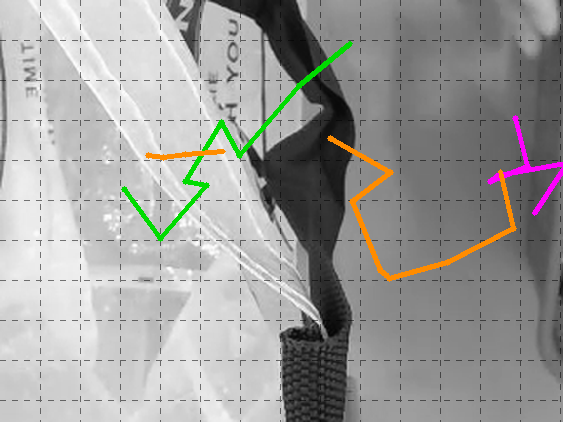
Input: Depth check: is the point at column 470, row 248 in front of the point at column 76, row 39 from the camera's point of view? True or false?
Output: False.
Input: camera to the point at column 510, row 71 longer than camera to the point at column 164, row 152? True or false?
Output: True.
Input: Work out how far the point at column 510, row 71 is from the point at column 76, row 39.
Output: Roughly 0.289 m in a straight line.
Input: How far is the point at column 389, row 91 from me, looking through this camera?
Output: About 0.347 m.
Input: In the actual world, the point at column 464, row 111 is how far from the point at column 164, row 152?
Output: That's roughly 0.270 m.
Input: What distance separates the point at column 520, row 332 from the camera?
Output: Estimated at 0.348 m.
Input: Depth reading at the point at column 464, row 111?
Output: I'd say 0.340 m.
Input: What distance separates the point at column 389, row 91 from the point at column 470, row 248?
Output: Looks like 0.101 m.
